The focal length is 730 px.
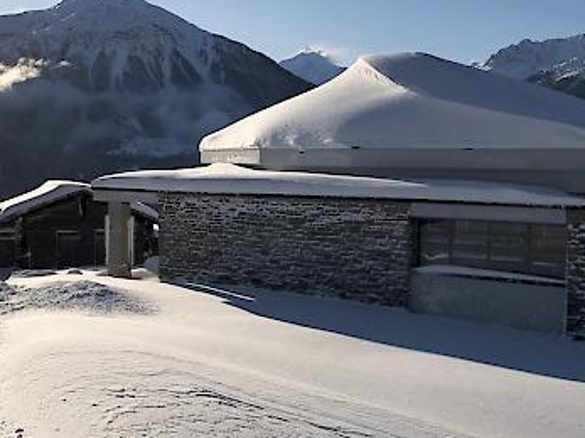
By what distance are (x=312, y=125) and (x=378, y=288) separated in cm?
458

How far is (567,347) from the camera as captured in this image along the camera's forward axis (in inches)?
477

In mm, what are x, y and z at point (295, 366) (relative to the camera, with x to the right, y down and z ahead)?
(31, 2013, 10022)

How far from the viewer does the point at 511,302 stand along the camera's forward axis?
43.2ft

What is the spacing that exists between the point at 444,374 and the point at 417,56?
1114 cm

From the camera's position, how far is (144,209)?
27517 millimetres

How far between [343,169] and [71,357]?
826cm

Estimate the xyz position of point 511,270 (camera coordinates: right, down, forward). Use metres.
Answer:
(3.80, 0.90, 13.31)

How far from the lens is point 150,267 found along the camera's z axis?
62.6 ft

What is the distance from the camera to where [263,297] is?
571 inches

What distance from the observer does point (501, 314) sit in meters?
13.2

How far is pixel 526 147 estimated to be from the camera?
14350 millimetres

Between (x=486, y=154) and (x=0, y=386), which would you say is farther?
(x=486, y=154)

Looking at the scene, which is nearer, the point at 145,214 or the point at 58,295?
the point at 58,295

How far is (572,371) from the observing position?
35.7 ft

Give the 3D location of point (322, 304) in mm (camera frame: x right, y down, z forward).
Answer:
(554, 1618, 14012)

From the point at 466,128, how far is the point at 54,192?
1580 cm

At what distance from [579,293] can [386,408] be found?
220 inches

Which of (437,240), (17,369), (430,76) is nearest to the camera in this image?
(17,369)

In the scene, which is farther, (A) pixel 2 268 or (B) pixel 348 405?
(A) pixel 2 268

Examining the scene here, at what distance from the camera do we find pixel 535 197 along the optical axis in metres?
12.6

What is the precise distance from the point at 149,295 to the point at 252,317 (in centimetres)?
257

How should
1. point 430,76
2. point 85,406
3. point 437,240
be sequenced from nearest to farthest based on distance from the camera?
point 85,406 → point 437,240 → point 430,76
